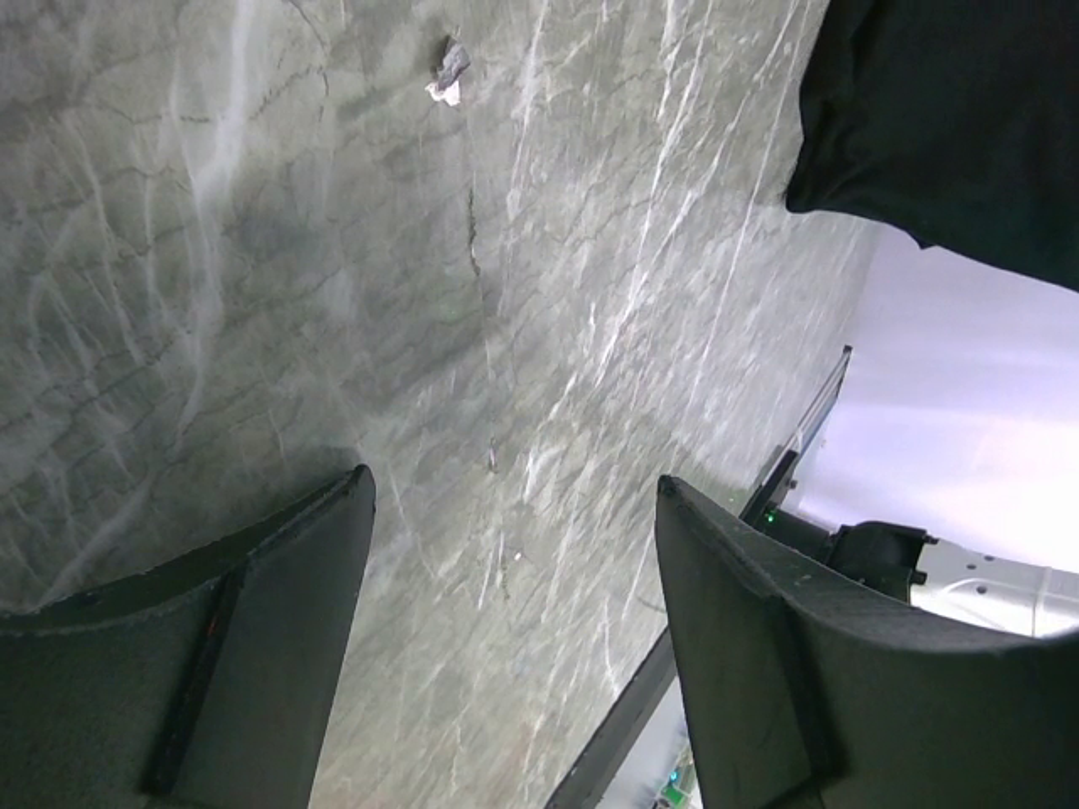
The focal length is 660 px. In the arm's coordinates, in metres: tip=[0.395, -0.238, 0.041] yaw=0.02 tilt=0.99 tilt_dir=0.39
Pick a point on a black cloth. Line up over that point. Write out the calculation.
Black cloth: pixel (941, 101)
Where the gripper would land: (416, 441)
Error right in the picture: about 0.295 m
Error up in the picture: about 0.051 m
Picture right, in the arm's axes = (cos(yaw), sin(yaw)) = (cos(0.02), sin(0.02)) = (1.000, 0.020)
Picture up, in the arm's axes = (-sin(yaw), cos(yaw)) = (-0.020, 1.000)
Move = error right * picture right + error up * picture up = 0.295 * (1.000, 0.020) + 0.051 * (-0.020, 1.000) = (0.294, 0.057) m
Target = tip + move = (0.395, -0.238) + (0.294, 0.057) = (0.689, -0.181) m
Distance to move = sqrt(0.294^2 + 0.057^2) = 0.299 m
Lined up already (within 0.02 m)? 0.299 >= 0.02, so no
